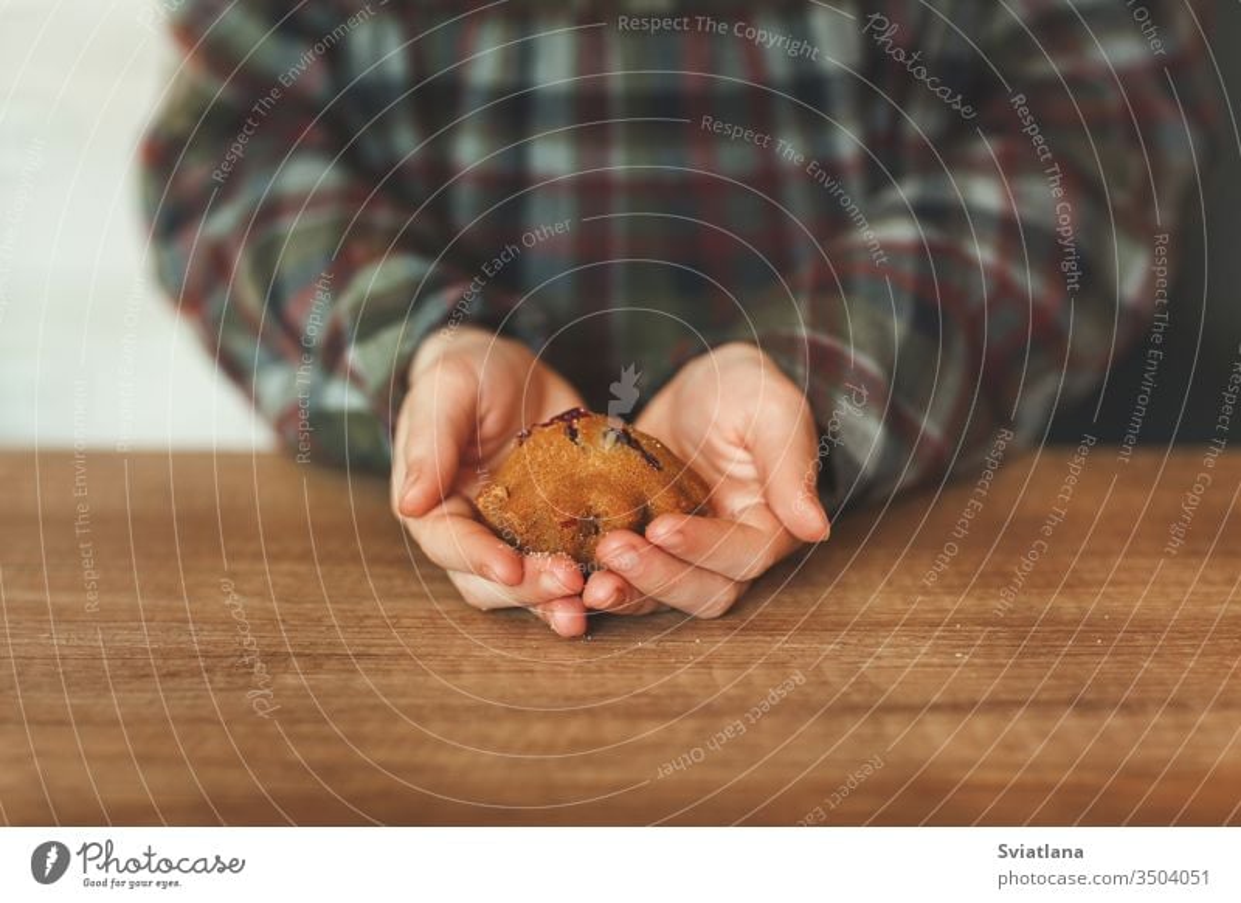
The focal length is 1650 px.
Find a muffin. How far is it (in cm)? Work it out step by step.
Position in the image: (585, 486)
Opposite edges: (477, 501), (700, 477)
Size in the image = √((700 − 477)² + (501 − 477)²) = 224 px
Real size ≈ 7.0 cm
Depth = focal length × real size ÷ size in the image = 1650 × 7.0 ÷ 224 = 51.6 cm
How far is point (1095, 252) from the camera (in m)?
0.685
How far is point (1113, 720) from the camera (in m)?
0.481
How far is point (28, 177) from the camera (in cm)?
55.2
